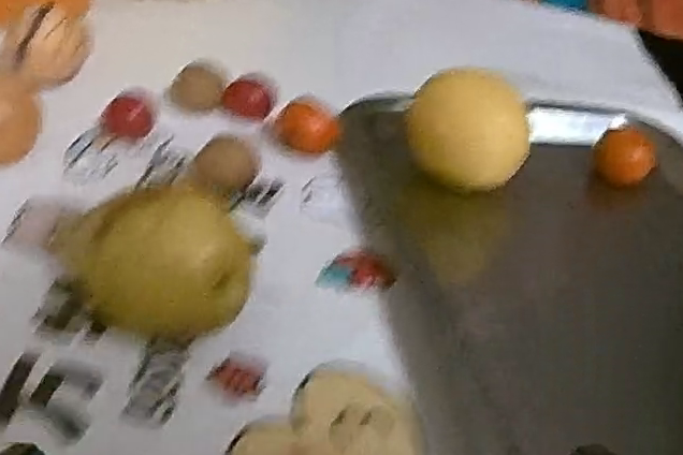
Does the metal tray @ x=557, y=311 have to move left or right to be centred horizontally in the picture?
left
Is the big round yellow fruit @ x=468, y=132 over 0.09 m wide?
no
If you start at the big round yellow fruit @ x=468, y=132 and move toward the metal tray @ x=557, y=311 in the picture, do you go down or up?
down
